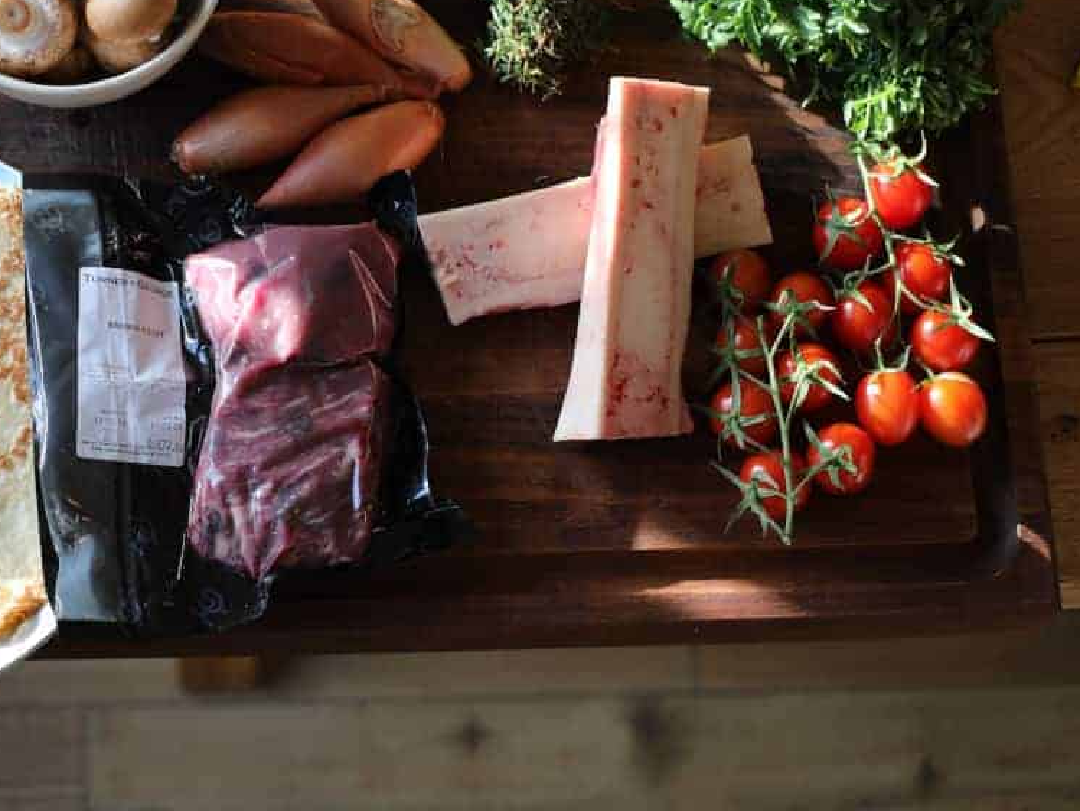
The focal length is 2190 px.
distance from camera to the cut bone with pink flesh at (638, 267):
40.4 inches
depth of the spot at pixel (61, 404):
39.8 inches
the vacuum-packed beef at (291, 394) camera depth:
39.4 inches
